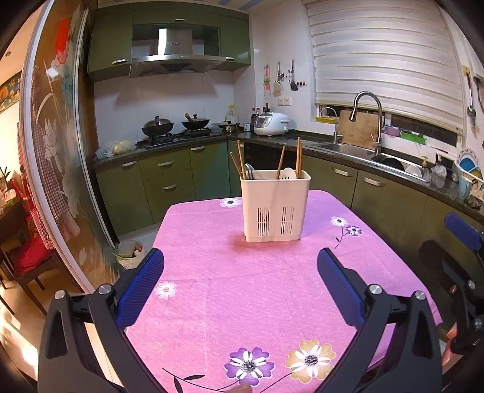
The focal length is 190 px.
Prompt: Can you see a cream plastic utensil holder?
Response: yes

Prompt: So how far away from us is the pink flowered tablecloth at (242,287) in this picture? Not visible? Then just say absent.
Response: 31.5 cm

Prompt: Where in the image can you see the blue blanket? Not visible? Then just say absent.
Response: absent

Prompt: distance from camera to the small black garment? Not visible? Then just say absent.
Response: absent

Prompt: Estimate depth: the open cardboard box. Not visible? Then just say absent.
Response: absent

